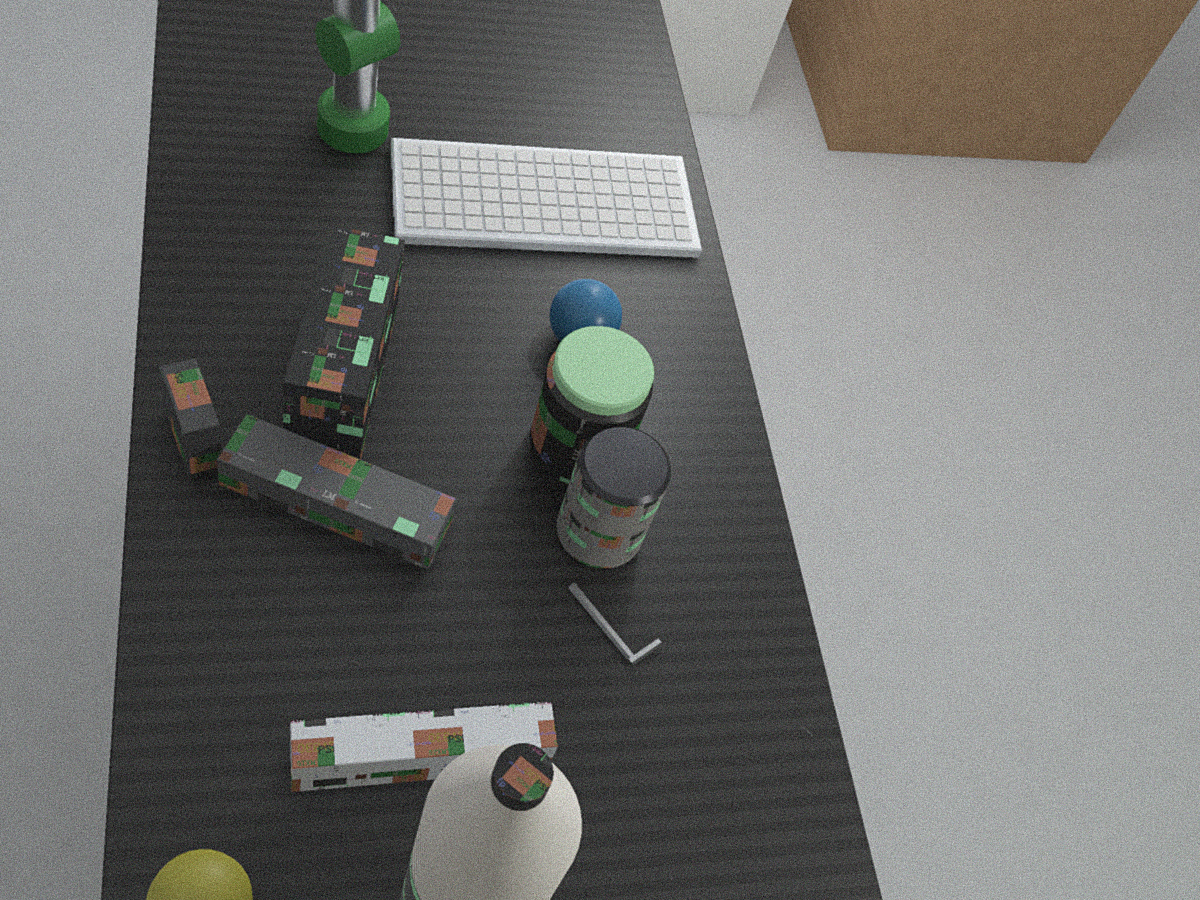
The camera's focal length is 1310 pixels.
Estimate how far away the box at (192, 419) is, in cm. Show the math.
True size ~ 8.8 cm
Edge pixels: (174, 363), (209, 468)
Size in the image = sqrt((209 - 174)**2 + (468 - 363)**2) = 111 px
Depth = focal length * true size / size in the image = 1310 * 8.8 / 111 = 103.9 cm
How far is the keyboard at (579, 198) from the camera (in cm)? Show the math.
True size ~ 29.9 cm
Edge pixels: (393, 190), (691, 204)
Size in the image = sqrt((691 - 393)**2 + (204 - 190)**2) = 298 px
Depth = focal length * true size / size in the image = 1310 * 29.9 / 298 = 131.4 cm
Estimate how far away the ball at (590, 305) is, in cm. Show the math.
True size ~ 6.3 cm
Edge pixels: (549, 314), (618, 300)
Size in the image = sqrt((618 - 549)**2 + (314 - 300)**2) = 70 px
Depth = focal length * true size / size in the image = 1310 * 6.3 / 70 = 117.9 cm
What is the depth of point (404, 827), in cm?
93.9
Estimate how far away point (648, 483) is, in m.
1.01
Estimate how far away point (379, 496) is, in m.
1.04
